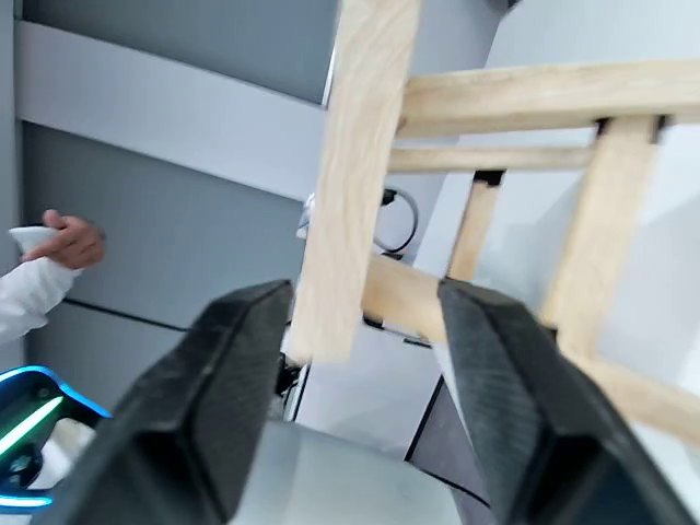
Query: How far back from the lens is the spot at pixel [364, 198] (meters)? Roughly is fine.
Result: Maybe 0.12 m.
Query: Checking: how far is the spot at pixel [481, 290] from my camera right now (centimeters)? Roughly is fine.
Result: It's about 9 cm away.
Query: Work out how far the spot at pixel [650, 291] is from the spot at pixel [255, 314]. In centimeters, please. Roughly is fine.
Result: Straight line: 28 cm.
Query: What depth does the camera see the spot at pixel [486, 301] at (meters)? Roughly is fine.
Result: Roughly 0.07 m.
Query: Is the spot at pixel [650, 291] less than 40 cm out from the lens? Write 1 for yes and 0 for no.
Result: 1
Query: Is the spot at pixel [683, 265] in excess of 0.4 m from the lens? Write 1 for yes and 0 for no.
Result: 0
